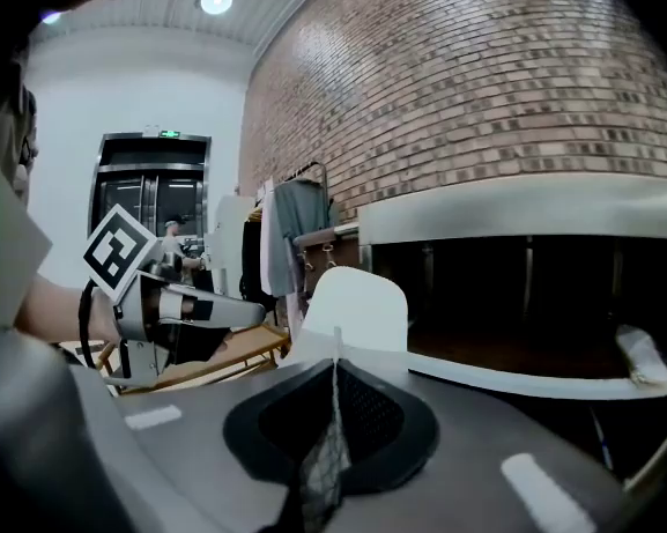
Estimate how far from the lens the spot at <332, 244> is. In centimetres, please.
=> ~42.0 centimetres
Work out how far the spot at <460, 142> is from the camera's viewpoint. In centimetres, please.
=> ~53.5 centimetres
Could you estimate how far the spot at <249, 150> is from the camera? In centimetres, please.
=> ~220.3 centimetres
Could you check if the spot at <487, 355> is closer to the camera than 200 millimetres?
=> no
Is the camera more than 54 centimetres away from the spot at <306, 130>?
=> yes
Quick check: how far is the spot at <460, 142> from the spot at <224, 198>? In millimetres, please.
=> ~2235 millimetres
